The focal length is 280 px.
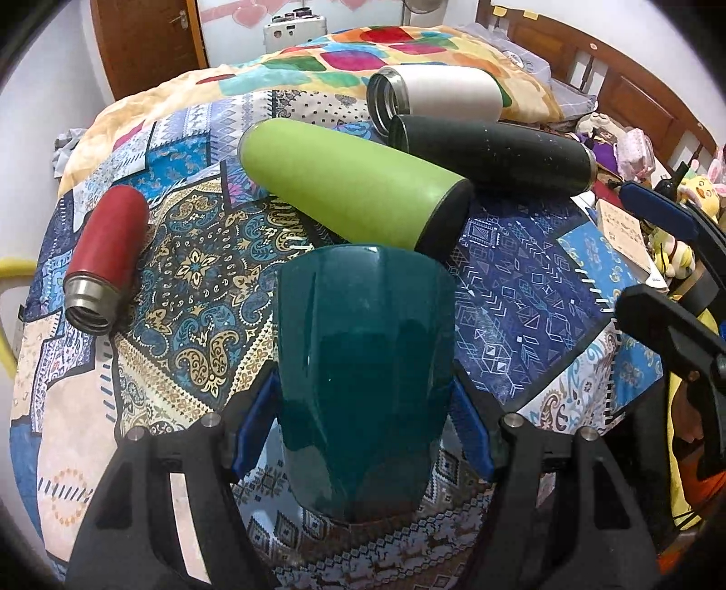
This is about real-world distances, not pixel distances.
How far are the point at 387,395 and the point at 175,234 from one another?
0.712 feet

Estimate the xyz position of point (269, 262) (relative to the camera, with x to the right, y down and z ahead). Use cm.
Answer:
(-6.2, -2.0, 17.5)

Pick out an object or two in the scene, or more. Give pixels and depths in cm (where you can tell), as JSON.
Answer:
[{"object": "red flask", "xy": [106, 253]}, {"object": "white flask", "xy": [435, 92], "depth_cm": 20.2}, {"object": "teal cup", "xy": [365, 358], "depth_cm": 7.8}, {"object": "black flask", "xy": [494, 154], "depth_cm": 16.7}, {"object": "green tumbler", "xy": [349, 194], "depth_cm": 13.6}]

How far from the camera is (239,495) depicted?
0.329 ft

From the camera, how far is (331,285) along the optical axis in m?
0.08

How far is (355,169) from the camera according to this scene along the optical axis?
0.443ft

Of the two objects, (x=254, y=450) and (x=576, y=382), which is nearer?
(x=254, y=450)

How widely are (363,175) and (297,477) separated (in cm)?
13.7

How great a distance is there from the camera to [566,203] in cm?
21.8

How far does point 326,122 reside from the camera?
43.3cm

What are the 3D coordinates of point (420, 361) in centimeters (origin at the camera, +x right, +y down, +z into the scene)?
(1.7, 2.1, 8.3)

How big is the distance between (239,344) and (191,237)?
0.12 m

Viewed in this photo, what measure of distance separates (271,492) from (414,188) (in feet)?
0.52

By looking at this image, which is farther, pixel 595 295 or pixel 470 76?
pixel 470 76

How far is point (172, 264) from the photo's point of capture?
0.18 m

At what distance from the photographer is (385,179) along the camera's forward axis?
0.417 feet

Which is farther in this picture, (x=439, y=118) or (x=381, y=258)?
(x=439, y=118)

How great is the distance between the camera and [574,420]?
0.12m
